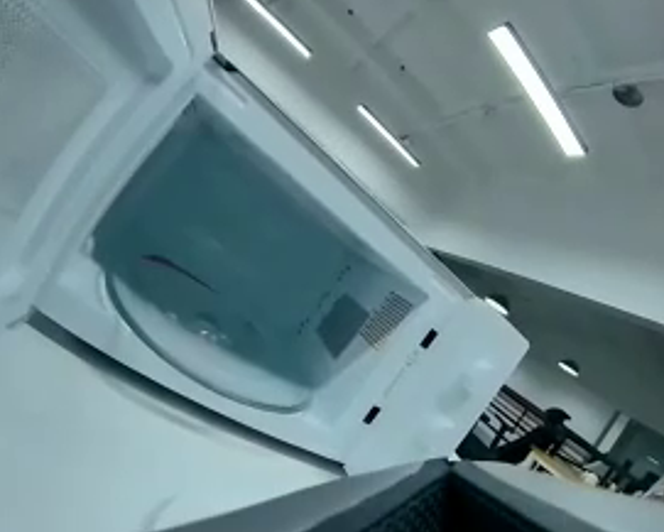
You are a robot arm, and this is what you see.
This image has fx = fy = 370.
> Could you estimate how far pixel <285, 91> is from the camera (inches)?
210.6 inches
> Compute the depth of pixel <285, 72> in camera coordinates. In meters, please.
5.327 meters
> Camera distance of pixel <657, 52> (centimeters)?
175.2 centimeters
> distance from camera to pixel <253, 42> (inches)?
203.8 inches
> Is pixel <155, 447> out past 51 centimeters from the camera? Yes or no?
no
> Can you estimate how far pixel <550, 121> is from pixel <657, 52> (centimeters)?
100.0 centimeters
